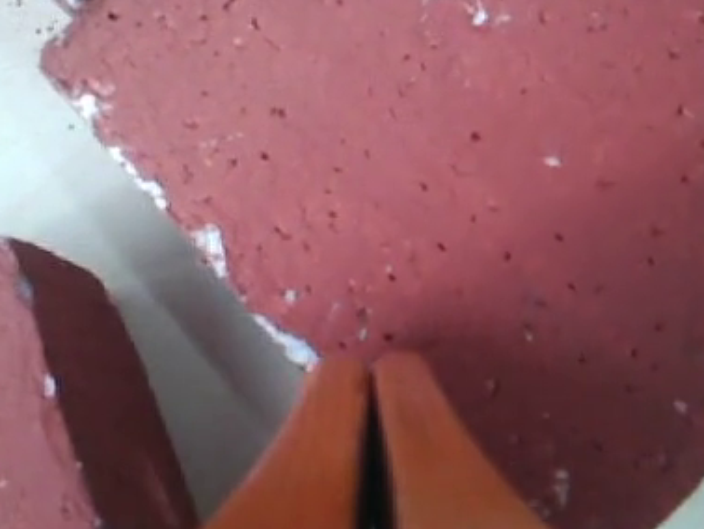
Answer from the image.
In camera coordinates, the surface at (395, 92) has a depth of 141 mm.
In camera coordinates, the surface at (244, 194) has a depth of 141 mm.
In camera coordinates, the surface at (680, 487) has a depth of 127 mm.
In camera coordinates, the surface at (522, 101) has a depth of 138 mm.
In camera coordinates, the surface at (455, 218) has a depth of 136 mm.
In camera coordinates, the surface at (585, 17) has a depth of 139 mm.
